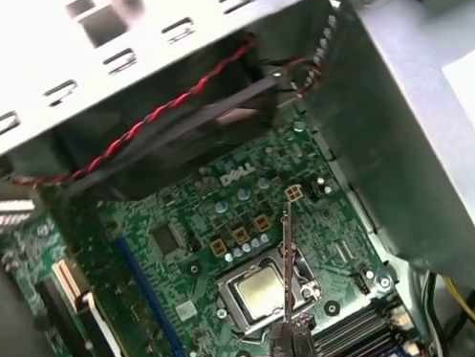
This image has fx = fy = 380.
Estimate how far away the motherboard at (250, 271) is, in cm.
28.0
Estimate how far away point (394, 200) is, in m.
0.21
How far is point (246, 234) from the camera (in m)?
0.27
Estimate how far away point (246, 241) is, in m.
0.28
